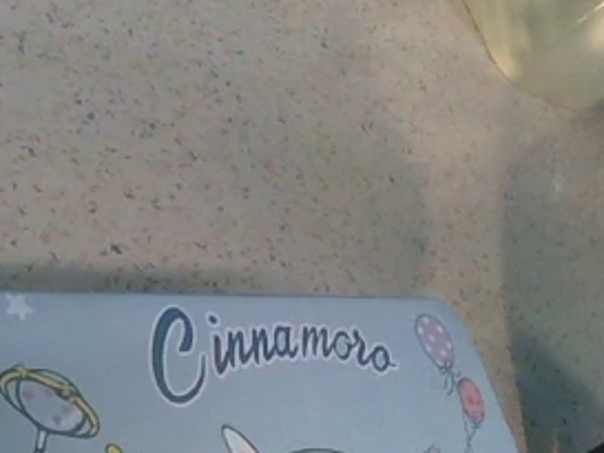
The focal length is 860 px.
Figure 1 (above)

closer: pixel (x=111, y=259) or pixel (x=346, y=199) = pixel (x=111, y=259)
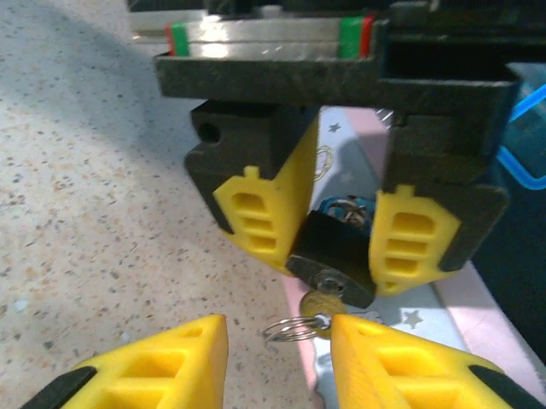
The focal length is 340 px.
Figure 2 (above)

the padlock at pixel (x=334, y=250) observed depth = 117mm
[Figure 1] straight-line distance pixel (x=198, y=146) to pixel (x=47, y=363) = 200mm
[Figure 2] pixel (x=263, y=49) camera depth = 62mm
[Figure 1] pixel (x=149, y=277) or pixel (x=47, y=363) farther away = pixel (x=149, y=277)
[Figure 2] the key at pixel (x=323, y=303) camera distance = 111mm
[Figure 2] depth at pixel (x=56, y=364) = 123mm
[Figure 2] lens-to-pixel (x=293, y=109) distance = 90mm
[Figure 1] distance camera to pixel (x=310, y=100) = 435mm
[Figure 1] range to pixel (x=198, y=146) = 356mm
